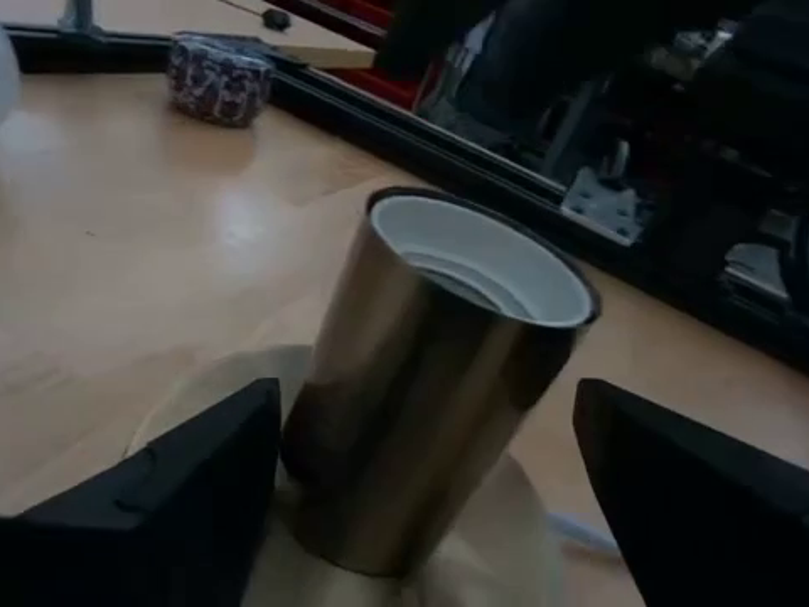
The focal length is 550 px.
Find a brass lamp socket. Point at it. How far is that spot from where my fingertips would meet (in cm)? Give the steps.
Where the fingertips would meet: pixel (429, 403), depth ≈ 11.0 cm
Brass lamp socket: pixel (423, 405), depth ≈ 9.3 cm
Forward = object depth − fingertip depth = 9.3 − 11.0 = -1.7 cm
Right of the fingertips ≈ -0.2 cm
Down from the fingertips ≈ -0.2 cm
Straight-line distance = √(forward² + right² + down²) = √((-1.7)² + (-0.2)² + (-0.2)²) = 1.7 cm
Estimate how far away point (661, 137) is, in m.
0.34
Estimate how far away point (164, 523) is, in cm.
6.1
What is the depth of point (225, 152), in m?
0.30
